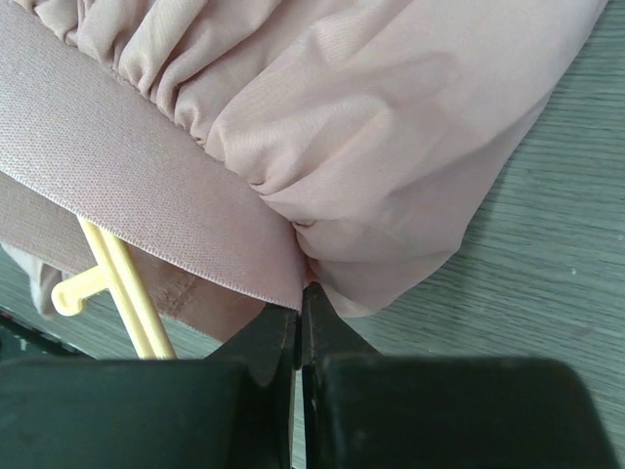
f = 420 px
Question: Tell me if point (502, 331) is beyond 320 mm from the camera.
Answer: No

Question: From the camera's point of view, which is nearer: point (17, 156) or point (527, 218)? Reply in plain English.
Answer: point (17, 156)

Question: Estimate the camera's range to point (512, 159). Reply in plain English.
Answer: It's 165 mm away.

